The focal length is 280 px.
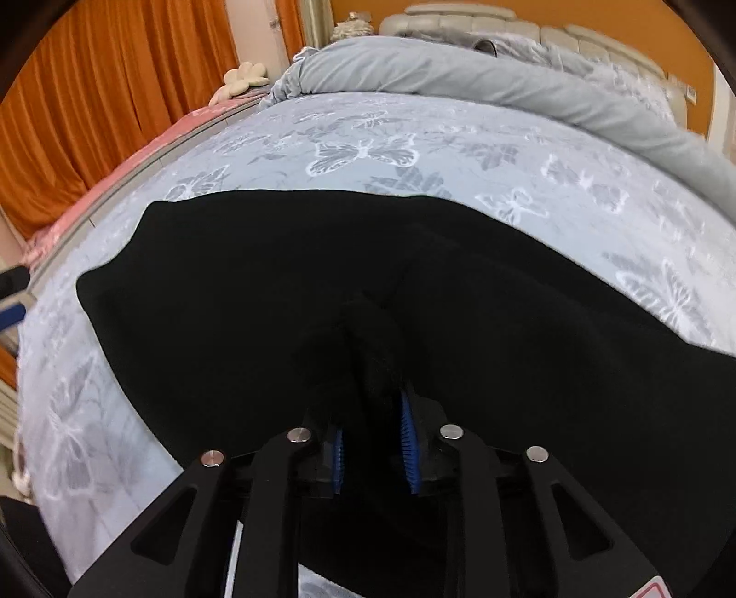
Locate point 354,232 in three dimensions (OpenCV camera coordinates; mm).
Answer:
(-10, -52, 187)

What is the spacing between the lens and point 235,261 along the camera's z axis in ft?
0.633

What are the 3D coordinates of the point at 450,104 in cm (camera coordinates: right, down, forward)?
(18.7, -47.6, 51.7)

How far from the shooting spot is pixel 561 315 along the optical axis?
13.1cm

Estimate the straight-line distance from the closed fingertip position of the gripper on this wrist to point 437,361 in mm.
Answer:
33

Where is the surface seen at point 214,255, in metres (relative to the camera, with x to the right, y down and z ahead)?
(-0.125, -0.044, 0.202)

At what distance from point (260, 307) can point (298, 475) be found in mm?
119

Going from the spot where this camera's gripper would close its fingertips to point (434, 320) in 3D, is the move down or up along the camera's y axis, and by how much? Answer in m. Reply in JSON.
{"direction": "up", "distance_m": 0.031}

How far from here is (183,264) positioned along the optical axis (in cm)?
20.5

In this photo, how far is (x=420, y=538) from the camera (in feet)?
0.279

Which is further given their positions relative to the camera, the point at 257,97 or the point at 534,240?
the point at 257,97

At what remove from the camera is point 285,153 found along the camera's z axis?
0.368 m

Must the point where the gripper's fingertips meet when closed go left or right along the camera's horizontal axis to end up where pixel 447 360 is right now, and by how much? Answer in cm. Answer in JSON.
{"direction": "right", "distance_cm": 3.5}

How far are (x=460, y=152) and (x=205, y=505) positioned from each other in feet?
1.289

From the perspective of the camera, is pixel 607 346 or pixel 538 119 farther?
pixel 538 119

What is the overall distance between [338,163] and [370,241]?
0.193 meters

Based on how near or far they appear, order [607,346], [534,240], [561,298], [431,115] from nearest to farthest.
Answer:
[607,346] < [561,298] < [534,240] < [431,115]

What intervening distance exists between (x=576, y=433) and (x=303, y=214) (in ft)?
0.738

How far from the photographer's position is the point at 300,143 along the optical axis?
0.389 m

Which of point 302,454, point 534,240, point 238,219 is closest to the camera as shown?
point 302,454

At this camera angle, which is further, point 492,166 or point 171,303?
point 492,166

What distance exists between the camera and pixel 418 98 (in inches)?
22.62

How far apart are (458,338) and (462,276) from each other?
40mm

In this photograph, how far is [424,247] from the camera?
0.561ft

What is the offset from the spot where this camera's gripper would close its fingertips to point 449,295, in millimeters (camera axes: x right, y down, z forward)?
(42, -44, 21)

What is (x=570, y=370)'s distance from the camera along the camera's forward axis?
0.115m

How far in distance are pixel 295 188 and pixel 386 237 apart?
0.535ft
